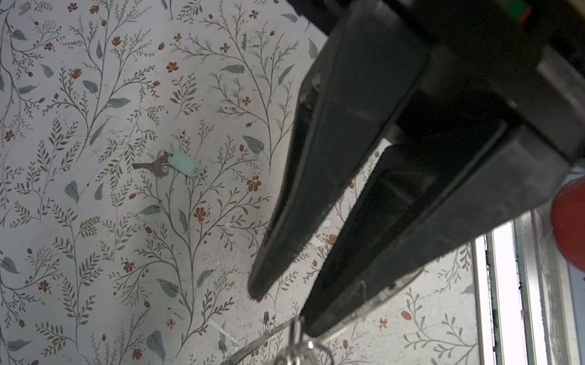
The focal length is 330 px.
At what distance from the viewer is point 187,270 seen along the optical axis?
0.38 m

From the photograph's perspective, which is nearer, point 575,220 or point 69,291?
point 575,220

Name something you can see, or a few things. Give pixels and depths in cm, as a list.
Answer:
- mint-tagged key [178, 162]: 42.4 cm
- flower-patterned table [72, 273]: 39.6 cm

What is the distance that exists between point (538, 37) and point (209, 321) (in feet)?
1.21

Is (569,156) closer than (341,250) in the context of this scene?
Yes

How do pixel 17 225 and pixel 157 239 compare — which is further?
pixel 17 225

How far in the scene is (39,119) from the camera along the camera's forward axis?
1.549ft

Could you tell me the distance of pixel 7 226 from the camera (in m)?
0.43

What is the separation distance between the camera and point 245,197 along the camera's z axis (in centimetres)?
40.2

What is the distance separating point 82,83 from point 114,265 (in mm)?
261

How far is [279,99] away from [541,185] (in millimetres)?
381

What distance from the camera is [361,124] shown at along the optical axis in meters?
0.08

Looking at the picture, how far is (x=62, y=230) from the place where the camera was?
1.363 feet

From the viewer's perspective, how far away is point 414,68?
75 millimetres

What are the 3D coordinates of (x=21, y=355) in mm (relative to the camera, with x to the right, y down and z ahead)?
(-328, 196, 371)

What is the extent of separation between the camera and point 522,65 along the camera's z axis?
0.247 ft

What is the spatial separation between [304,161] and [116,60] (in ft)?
1.67

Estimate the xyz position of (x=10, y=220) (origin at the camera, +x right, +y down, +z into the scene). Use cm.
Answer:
(-38.0, 4.9, 42.8)
